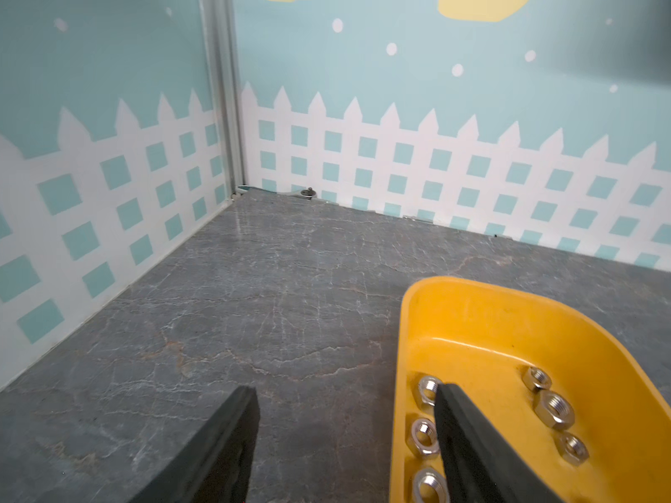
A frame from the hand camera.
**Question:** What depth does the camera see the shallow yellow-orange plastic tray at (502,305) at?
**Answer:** Depth: 25.0 centimetres.

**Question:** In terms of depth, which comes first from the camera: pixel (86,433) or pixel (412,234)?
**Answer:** That's pixel (86,433).

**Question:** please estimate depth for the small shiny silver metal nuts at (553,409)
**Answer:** Roughly 21.7 centimetres.

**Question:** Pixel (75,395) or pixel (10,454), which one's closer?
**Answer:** Pixel (10,454) is closer.

